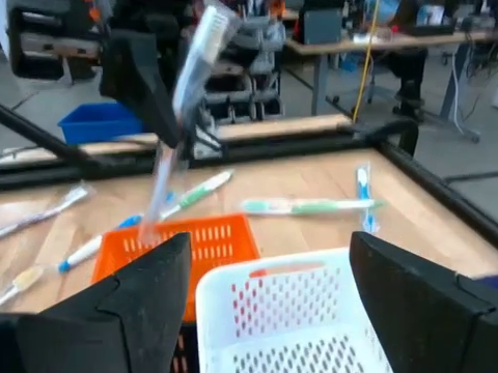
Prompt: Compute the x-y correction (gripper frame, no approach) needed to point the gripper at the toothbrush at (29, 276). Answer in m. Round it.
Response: 0.24 to the left / 0.17 down

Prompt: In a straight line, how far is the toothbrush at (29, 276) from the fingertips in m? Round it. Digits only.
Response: 0.37

